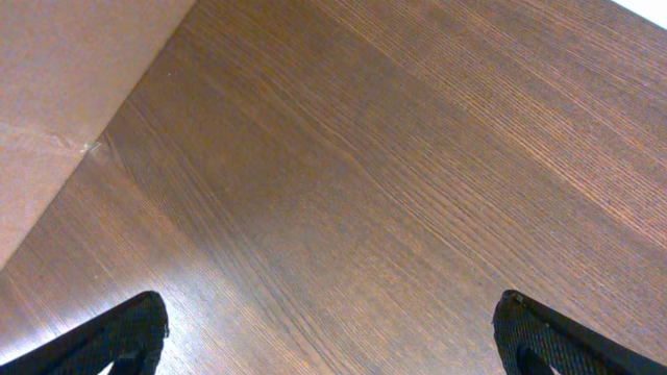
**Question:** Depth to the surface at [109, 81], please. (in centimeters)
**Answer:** Roughly 37.8 cm.

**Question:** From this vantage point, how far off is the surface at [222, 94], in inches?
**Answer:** Roughly 14.8 in.

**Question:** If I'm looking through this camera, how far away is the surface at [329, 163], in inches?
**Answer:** Roughly 13.5 in.

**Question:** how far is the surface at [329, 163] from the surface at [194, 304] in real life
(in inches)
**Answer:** Roughly 8.3 in.

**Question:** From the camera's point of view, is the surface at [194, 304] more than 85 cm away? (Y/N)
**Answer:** N.

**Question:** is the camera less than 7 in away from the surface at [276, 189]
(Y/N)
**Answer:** N.

